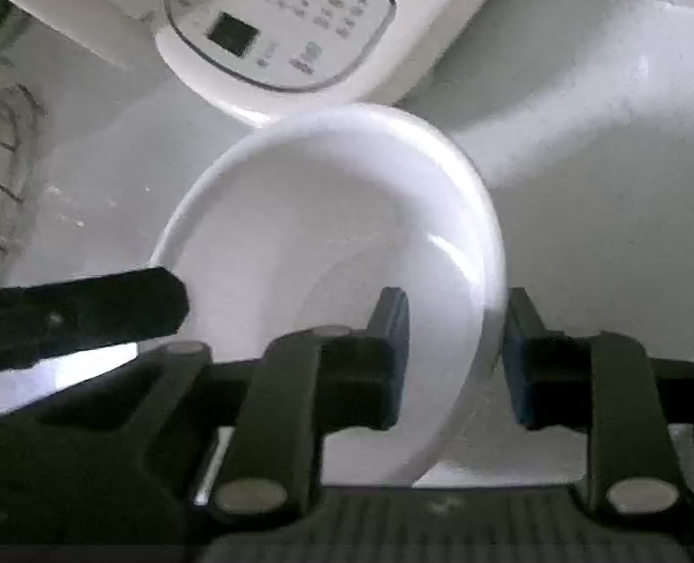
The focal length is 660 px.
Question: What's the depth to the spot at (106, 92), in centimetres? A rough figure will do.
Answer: I'd estimate 36 centimetres.

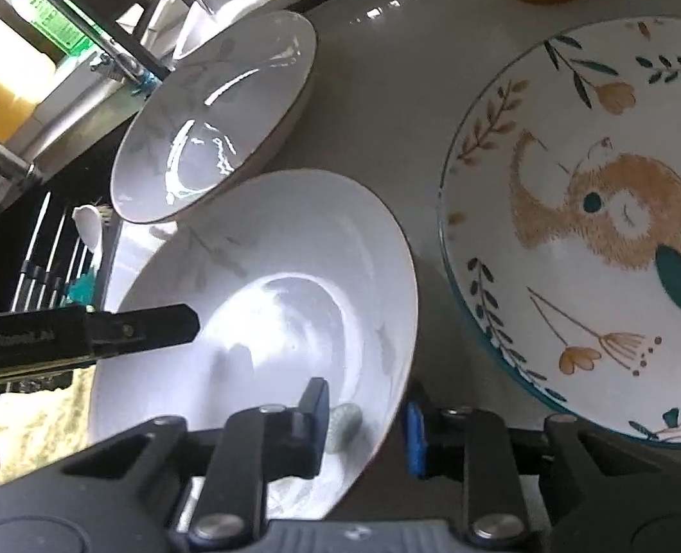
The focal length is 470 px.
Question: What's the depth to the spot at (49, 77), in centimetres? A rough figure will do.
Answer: I'd estimate 64 centimetres.

